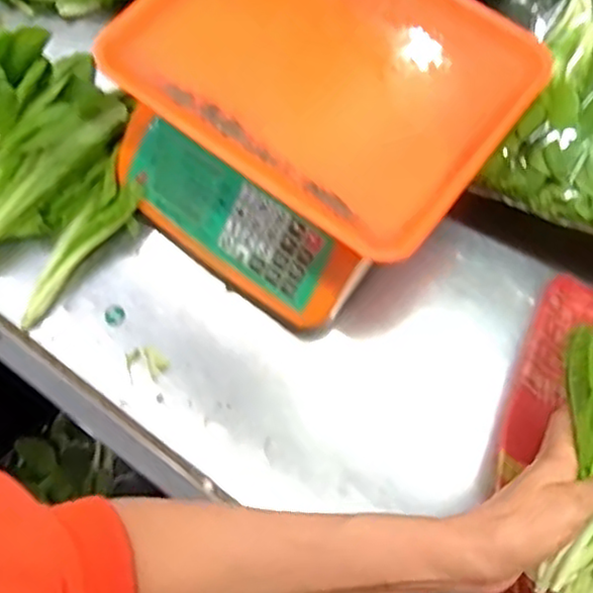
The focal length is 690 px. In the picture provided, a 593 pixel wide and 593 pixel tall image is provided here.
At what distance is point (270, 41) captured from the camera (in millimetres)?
545

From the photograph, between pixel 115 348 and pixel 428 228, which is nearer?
pixel 428 228

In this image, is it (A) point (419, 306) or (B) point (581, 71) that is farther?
(A) point (419, 306)

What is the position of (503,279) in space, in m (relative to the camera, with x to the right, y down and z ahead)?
(0.182, -0.015, 0.592)

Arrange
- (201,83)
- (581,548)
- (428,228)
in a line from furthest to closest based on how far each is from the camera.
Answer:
1. (201,83)
2. (428,228)
3. (581,548)

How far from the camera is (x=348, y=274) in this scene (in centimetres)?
52.8

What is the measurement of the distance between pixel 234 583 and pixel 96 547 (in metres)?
0.076

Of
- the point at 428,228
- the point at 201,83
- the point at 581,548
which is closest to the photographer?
the point at 581,548

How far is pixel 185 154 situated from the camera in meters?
0.565

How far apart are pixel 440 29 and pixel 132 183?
0.287m

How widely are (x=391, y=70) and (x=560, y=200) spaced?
16.9 centimetres

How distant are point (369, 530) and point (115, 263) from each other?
0.355 m

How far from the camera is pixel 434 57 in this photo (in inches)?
21.30

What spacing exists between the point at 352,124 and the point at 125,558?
34.9cm

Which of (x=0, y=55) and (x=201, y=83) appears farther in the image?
(x=0, y=55)

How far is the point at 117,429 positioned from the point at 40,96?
0.954 feet

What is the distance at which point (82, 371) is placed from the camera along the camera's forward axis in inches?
22.52

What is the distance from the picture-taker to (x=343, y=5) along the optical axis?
1.808 ft

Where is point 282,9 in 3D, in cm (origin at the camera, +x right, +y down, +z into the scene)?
(-1.1, -23.1, 54.7)

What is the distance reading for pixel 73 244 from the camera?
587 mm

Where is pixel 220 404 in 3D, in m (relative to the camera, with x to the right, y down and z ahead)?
(-0.061, 0.088, 0.568)

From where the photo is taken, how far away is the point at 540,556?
1.191 ft

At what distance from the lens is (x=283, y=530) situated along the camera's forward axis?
384mm
